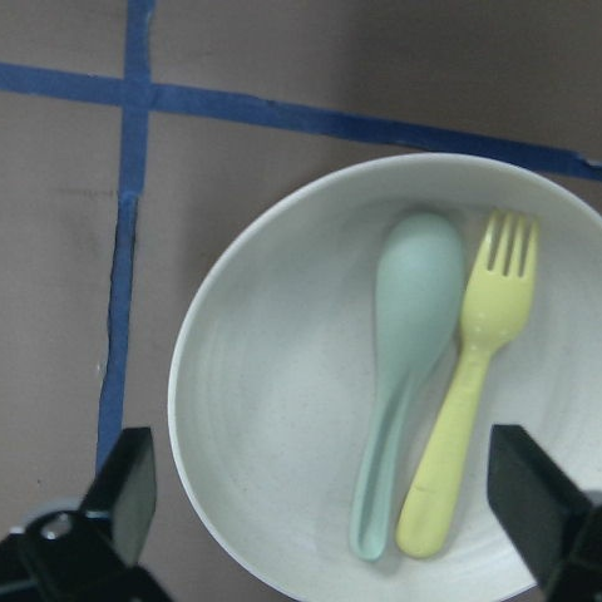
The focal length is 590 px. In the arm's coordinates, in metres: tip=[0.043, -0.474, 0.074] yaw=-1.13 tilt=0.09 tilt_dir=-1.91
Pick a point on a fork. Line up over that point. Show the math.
Fork: pixel (498, 297)
Where the gripper would land: (296, 331)
Offset right in the picture ≈ 0.078 m
Offset up in the picture ≈ 0.017 m
Picture right, in the arm's axes = (cos(yaw), sin(yaw)) = (cos(-1.13), sin(-1.13)) = (0.427, -0.904)
Picture up, in the arm's axes = (-sin(yaw), cos(yaw)) = (0.904, 0.427)
Move = offset right × picture right + offset up × picture up = 0.078 × (0.427, -0.904) + 0.017 × (0.904, 0.427) = (0.049, -0.063) m
New position = tip + move = (0.043, -0.474) + (0.049, -0.063) = (0.092, -0.537) m
Length of the move = √(0.049² + (-0.063)²) = 0.080 m
Lined up already (within 0.02 m)? 0.080 ≥ 0.02, so no
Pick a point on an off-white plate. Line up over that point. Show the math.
Off-white plate: pixel (272, 385)
Where the gripper would land: (296, 331)
Offset right in the picture ≈ -0.011 m
Offset up in the picture ≈ -0.025 m
Picture right, in the arm's axes = (cos(yaw), sin(yaw)) = (cos(-1.13), sin(-1.13)) = (0.427, -0.904)
Picture up, in the arm's axes = (-sin(yaw), cos(yaw)) = (0.904, 0.427)
Move = offset right × picture right + offset up × picture up = -0.011 × (0.427, -0.904) + (-0.025) × (0.904, 0.427) = (-0.027, -0.001) m
New position = tip + move = (0.043, -0.474) + (-0.027, -0.001) = (0.016, -0.475) m
Length of the move = √((-0.027)² + (-0.001)²) = 0.027 m
Lined up already (within 0.02 m)? 0.027 ≥ 0.02, so no
